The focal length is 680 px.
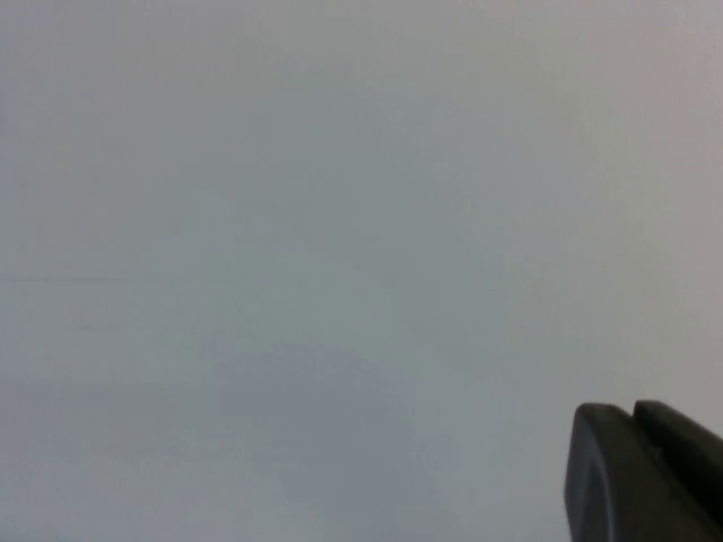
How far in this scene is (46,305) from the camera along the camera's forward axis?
63.0 cm

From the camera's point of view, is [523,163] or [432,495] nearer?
[523,163]

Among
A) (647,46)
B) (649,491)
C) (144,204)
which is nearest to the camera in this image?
(649,491)

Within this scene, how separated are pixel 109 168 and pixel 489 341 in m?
0.353

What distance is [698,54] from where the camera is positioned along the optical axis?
0.491 metres

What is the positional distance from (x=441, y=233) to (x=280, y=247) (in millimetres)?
136

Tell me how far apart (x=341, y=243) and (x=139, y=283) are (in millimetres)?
188

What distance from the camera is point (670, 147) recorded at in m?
0.513

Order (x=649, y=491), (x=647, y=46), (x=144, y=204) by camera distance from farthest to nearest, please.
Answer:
(x=144, y=204) → (x=647, y=46) → (x=649, y=491)

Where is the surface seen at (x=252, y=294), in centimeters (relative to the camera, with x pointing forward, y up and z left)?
(59.7, -1.2, 9.2)

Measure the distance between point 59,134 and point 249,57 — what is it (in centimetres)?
17.7

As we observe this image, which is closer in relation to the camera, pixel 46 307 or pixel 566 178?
pixel 566 178

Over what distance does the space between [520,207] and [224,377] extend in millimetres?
305

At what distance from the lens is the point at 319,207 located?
563 mm

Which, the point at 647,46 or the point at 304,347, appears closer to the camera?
the point at 647,46

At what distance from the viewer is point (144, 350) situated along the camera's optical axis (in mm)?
632

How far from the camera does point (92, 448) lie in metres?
0.674

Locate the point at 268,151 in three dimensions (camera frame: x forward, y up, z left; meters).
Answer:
(0.554, 0.105, 0.072)

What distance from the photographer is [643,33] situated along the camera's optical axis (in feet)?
1.612

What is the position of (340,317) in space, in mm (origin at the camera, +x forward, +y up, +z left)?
(592, -32, 14)

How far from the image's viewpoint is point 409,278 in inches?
22.54

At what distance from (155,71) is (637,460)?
20.91 inches

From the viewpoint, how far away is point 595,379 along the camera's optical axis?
57.9 centimetres
